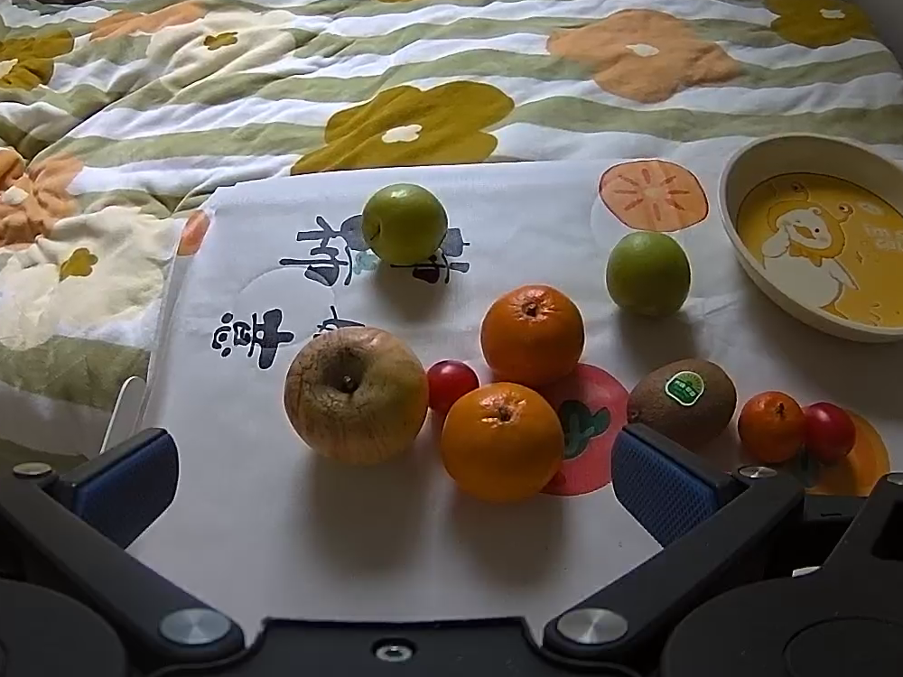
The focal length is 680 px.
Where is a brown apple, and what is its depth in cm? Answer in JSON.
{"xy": [358, 397], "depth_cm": 32.4}
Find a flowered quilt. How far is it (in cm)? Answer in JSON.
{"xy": [56, 144], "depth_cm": 101.3}
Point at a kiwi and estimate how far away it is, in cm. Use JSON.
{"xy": [688, 397], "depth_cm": 31.5}
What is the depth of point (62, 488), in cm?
9.8
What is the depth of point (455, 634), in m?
0.062
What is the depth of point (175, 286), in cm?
45.9
